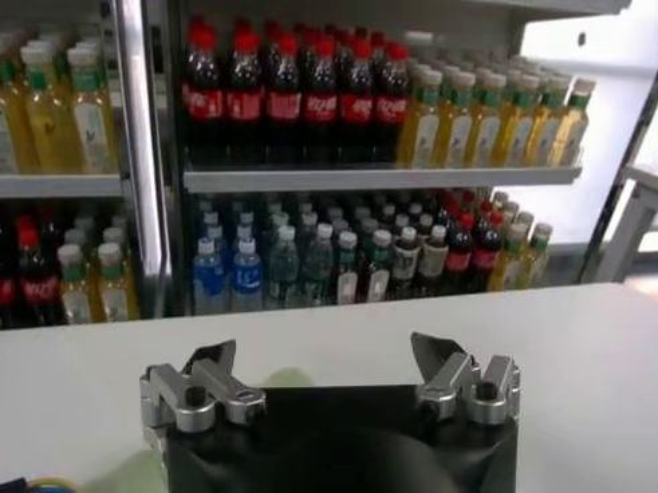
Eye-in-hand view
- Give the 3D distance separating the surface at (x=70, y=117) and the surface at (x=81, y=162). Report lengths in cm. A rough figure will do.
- Estimated: 8 centimeters.
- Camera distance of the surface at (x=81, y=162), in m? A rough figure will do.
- 0.77 meters.
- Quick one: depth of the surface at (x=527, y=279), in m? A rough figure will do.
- Around 1.11 meters.
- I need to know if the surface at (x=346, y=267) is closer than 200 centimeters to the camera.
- Yes.
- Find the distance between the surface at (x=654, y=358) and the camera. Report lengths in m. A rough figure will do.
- I'd estimate 0.35 meters.
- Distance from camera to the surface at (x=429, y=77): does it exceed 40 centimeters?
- Yes.
